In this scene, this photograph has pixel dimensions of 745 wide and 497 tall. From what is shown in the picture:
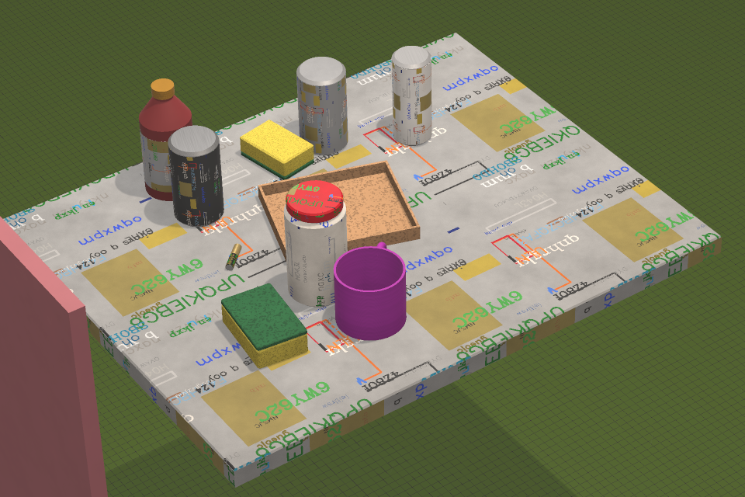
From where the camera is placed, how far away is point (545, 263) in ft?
10.74

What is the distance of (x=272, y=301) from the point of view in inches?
124.78

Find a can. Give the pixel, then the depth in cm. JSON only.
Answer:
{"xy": [323, 104], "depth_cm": 340.6}

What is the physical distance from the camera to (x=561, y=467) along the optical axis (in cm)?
409.5

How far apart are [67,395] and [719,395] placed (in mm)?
1694

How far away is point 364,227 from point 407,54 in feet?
0.82

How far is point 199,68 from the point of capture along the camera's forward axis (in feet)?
16.37

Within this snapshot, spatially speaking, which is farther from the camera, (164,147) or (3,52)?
(3,52)

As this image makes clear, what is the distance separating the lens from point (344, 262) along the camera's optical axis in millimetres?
3177

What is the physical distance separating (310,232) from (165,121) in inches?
12.00

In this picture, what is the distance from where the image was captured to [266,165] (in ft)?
11.26

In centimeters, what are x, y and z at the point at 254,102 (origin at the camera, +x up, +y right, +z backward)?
(27.9, -22.5, -489.5)

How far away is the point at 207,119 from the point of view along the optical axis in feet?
15.93

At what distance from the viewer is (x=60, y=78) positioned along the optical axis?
16.310 feet

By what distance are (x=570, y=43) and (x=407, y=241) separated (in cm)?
179.3

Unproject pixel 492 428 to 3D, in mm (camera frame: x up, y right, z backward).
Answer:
(-293, 196, -4171)

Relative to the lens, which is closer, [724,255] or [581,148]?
[581,148]

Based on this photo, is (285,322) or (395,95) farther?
(395,95)
